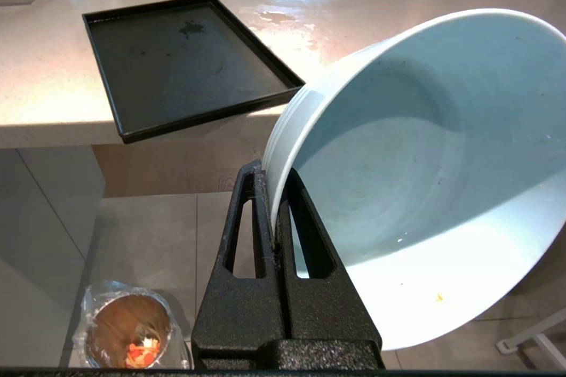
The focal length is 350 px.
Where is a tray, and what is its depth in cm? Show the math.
Pixel: (190, 71)
Endpoints: (102, 79), (258, 39)
Span in the image = sqrt((258 - 102)^2 + (79 - 39)^2) = 161 px
Actual span: about 24.6 cm
Distance from the camera = focal length * actual span / span in the image = 350 * 24.6 / 161 = 53.5 cm
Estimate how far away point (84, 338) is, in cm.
76.4
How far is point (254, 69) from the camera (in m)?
0.498
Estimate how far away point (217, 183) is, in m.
1.496
